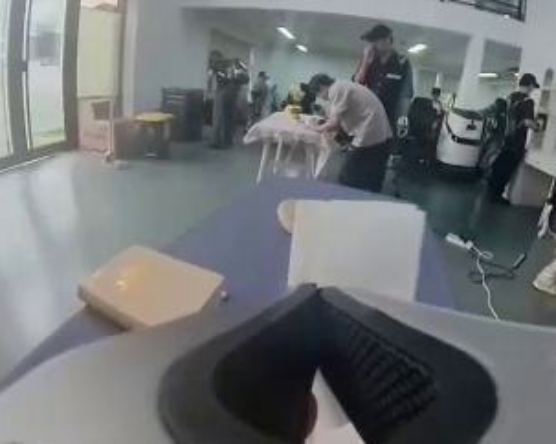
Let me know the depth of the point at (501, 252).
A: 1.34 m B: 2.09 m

B

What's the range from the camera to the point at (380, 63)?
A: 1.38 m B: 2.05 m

B

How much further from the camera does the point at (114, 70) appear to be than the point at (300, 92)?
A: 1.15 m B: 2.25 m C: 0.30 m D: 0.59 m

A

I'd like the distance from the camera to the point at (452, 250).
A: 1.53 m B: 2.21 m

B

